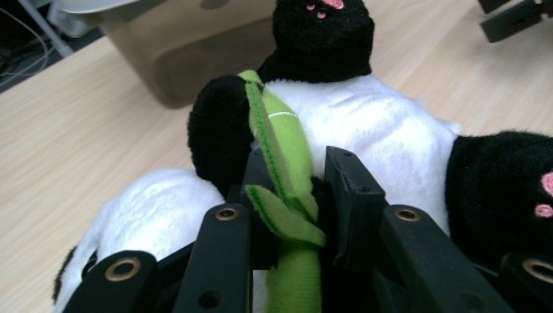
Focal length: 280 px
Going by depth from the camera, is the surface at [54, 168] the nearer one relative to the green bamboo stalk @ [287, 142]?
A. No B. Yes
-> A
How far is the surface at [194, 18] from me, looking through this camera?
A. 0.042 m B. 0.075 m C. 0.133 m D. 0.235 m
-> D
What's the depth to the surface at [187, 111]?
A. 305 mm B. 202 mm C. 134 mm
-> A
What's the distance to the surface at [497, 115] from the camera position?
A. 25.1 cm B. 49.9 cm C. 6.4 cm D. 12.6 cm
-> A
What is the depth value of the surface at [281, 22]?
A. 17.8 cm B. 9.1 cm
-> A
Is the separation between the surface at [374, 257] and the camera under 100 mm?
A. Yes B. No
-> A
